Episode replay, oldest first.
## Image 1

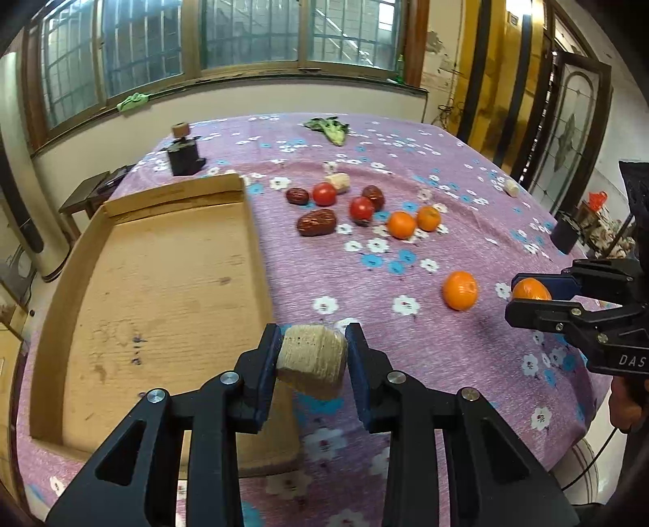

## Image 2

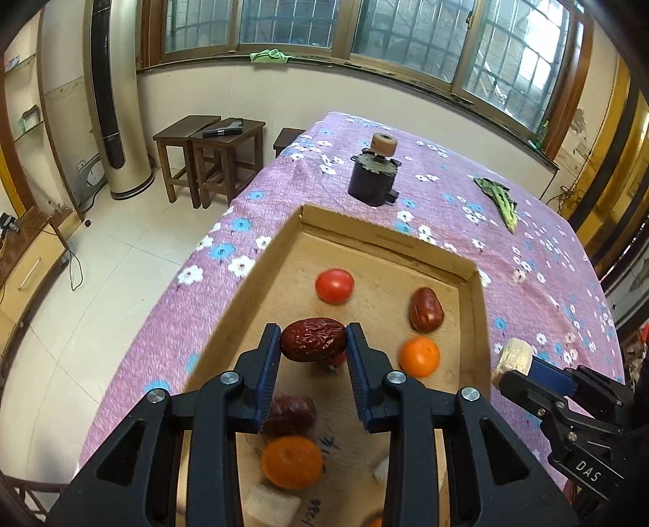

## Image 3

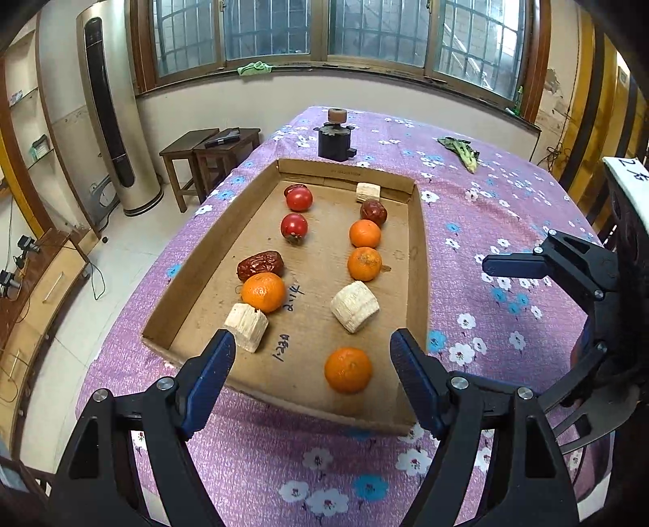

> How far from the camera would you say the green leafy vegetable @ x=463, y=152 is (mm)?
The range from the camera to the green leafy vegetable @ x=463, y=152 is 467 millimeters.
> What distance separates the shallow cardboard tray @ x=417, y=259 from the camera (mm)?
From where the picture was taken, the shallow cardboard tray @ x=417, y=259 is about 237 millimeters away.
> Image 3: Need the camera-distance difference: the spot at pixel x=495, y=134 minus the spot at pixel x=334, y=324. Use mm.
The spot at pixel x=495, y=134 is more remote from the camera than the spot at pixel x=334, y=324 by 815 millimeters.
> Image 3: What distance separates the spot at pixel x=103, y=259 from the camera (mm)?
The estimated depth of the spot at pixel x=103, y=259 from the camera is 1258 millimeters.
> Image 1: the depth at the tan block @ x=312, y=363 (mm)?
The tan block @ x=312, y=363 appears at a camera distance of 92 millimeters.
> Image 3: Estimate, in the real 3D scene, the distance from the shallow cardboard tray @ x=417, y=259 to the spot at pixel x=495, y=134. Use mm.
A straight line from the shallow cardboard tray @ x=417, y=259 to the spot at pixel x=495, y=134 would be 1459 millimeters long.
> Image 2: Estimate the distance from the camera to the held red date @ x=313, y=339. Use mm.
The held red date @ x=313, y=339 sits 111 millimeters from the camera.
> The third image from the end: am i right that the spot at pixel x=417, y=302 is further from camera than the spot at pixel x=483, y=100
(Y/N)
N
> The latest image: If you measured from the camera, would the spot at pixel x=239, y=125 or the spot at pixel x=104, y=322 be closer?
Looking at the spot at pixel x=239, y=125 and the spot at pixel x=104, y=322, what sits nearer the lens is the spot at pixel x=104, y=322.
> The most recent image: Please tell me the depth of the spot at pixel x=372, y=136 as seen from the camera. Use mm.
The spot at pixel x=372, y=136 appears at a camera distance of 523 millimeters.
